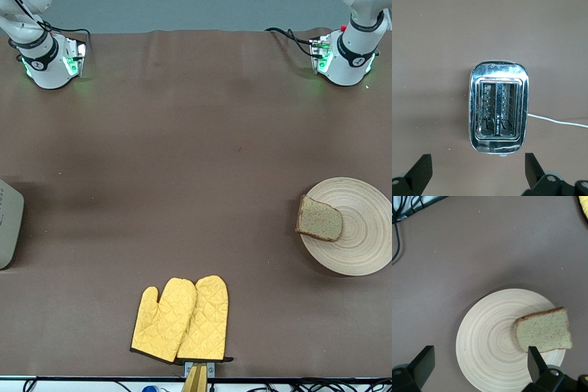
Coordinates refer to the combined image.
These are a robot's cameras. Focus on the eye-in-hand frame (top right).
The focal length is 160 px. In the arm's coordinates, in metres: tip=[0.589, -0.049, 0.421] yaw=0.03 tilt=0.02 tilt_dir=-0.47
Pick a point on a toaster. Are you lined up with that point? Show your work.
Toaster: at (498, 112)
Spot straight below the gripper: (481, 109)
Error right in the image: about 0.043 m
Error up in the image: about -0.010 m
Image right, in the arm's axes = (cos(yaw), sin(yaw)) = (cos(0.03), sin(0.03)) = (1.000, 0.030)
Image up, in the arm's axes = (-sin(yaw), cos(yaw)) = (-0.030, 1.000)
Move = error right * image right + error up * image up = 0.043 * (1.000, 0.030) + (-0.010) * (-0.030, 1.000) = (0.043, -0.009) m
Goal = tip + move = (0.589, -0.049) + (0.043, -0.009) = (0.632, -0.058) m
Distance to move = sqrt(0.043^2 + (-0.009)^2) = 0.044 m
Lined up (within 0.02 m)? 0.044 >= 0.02, so no
